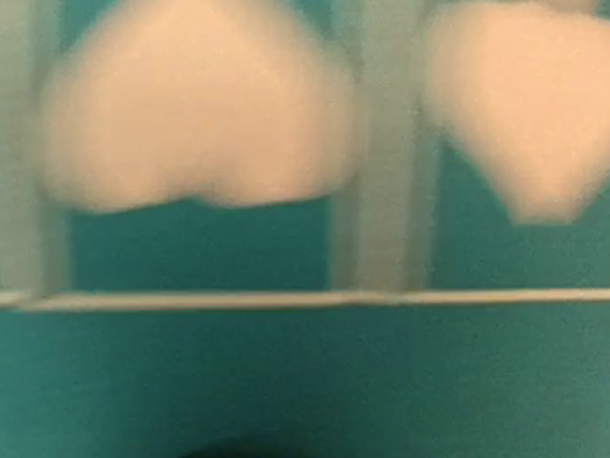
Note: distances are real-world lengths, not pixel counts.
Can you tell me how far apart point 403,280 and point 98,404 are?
4.4 centimetres

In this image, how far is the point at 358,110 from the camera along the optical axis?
2.86 inches

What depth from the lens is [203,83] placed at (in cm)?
6.9

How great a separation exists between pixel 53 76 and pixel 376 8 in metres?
0.039

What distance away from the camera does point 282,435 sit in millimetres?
82

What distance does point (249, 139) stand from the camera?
0.072 m

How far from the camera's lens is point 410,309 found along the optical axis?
8.0 centimetres

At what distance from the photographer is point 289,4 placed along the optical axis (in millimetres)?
68

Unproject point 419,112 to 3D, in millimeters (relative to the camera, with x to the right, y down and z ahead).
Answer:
(14, -14, 74)

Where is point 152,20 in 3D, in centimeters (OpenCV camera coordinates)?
(-1.7, -2.4, 6.7)

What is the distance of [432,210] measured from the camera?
0.252 ft

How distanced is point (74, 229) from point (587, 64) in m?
0.070

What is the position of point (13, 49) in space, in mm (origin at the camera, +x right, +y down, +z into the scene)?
(-34, -22, 65)

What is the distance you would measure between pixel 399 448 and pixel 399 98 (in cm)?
4.9

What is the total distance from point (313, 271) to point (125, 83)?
0.106 feet

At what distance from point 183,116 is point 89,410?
0.135ft

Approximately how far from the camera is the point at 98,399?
0.076 metres

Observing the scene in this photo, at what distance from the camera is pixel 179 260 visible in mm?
74
